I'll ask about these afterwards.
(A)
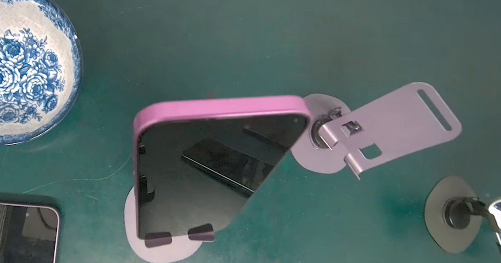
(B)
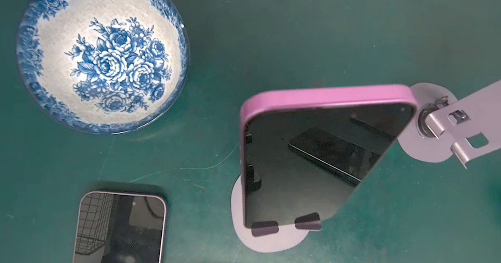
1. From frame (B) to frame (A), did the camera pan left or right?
right
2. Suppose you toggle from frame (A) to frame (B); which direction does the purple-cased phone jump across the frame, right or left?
right
